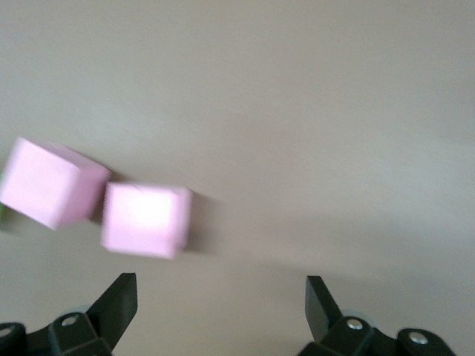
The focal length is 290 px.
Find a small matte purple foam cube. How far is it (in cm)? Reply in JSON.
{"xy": [52, 185], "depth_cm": 26.3}
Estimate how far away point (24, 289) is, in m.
0.326
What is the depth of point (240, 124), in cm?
31.7
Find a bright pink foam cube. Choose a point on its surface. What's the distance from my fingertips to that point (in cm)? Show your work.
Where the fingertips would meet: at (221, 289), depth: about 16.4 cm
Bright pink foam cube: at (145, 222), depth: about 26.1 cm
Ahead = object depth - fingertip depth = 26.1 - 16.4 = 9.7 cm
Right of the fingertips: about -7.5 cm
Down from the fingertips: about -2.4 cm
Distance = sqrt(ahead^2 + right^2 + down^2) = sqrt(9.7^2 + (-7.5)^2 + (-2.4)^2) = 12.5 cm
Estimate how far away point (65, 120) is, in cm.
32.1
